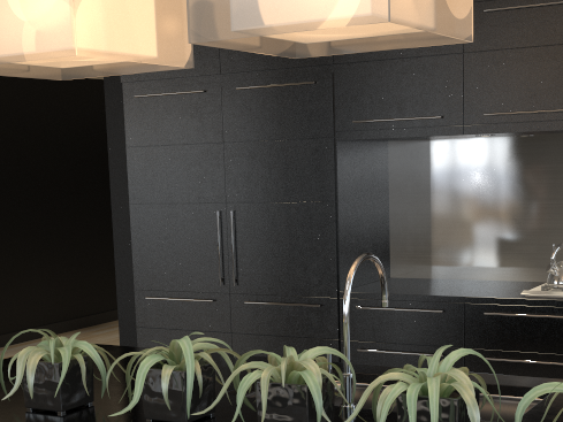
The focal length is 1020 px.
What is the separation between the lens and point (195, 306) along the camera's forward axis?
605 cm

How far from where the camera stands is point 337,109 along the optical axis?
5.51 m

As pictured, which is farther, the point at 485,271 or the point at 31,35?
the point at 485,271

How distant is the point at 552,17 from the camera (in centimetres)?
492

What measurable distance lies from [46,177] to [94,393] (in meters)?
8.04

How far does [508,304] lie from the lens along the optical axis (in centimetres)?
509

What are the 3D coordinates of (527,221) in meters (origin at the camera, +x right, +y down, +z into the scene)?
(1.38, 0.06, 5.72)

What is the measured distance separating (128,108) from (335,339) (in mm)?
1898

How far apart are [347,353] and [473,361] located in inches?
104

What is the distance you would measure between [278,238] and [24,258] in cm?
544

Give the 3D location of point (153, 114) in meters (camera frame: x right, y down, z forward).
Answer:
(-0.76, -0.56, 6.11)

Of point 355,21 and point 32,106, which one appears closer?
point 355,21

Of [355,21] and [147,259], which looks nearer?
[355,21]

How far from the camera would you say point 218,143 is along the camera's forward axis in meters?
5.92

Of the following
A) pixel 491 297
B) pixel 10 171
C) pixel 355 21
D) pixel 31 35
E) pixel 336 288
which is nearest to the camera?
pixel 355 21

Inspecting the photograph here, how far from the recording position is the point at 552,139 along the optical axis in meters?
5.64

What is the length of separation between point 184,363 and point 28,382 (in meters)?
0.43

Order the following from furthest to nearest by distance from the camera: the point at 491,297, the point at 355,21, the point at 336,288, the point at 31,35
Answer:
the point at 336,288 > the point at 491,297 > the point at 31,35 > the point at 355,21

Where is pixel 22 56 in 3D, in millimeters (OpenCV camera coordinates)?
(-711, -419, 2856)

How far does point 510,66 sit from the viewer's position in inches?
198

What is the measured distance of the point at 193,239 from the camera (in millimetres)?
6022

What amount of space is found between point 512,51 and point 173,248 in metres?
2.29

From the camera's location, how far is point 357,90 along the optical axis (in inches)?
214
